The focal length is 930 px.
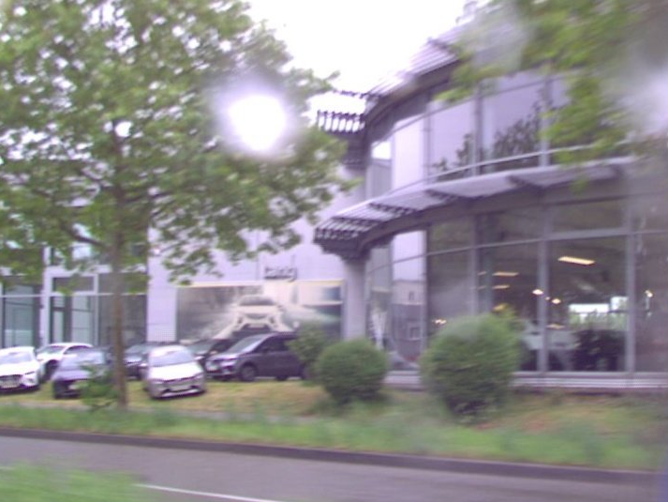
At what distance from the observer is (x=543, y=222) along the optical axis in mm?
24060

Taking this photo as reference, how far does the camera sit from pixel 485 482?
1111 centimetres

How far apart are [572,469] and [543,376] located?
1286 cm

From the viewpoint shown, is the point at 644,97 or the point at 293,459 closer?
the point at 644,97

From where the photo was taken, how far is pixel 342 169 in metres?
19.5

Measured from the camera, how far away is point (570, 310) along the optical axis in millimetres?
51806

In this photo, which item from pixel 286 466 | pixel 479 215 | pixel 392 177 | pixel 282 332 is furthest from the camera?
pixel 282 332

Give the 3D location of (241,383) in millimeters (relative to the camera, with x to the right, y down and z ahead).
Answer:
(-3272, 4631, 33828)

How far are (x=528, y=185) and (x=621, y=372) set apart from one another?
6.58 m

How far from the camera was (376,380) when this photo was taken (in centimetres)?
2215

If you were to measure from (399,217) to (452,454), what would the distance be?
51.8ft

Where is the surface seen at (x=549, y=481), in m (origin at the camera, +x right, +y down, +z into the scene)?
(2.58, 2.67, 10.79)

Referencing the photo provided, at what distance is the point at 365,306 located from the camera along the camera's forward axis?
1349 inches

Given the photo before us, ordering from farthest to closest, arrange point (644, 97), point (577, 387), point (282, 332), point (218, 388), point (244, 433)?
1. point (282, 332)
2. point (218, 388)
3. point (577, 387)
4. point (244, 433)
5. point (644, 97)

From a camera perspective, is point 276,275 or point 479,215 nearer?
point 479,215

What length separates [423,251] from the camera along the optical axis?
90.9 feet

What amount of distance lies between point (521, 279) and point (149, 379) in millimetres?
13148

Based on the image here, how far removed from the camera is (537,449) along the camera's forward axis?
502 inches

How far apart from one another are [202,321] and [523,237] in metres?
18.9

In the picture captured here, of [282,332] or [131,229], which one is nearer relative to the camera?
[131,229]

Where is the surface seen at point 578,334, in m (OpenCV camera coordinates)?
(6.93, 2.27, 25.83)

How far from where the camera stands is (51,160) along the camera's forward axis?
76.3 feet

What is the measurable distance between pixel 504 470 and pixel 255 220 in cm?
1136
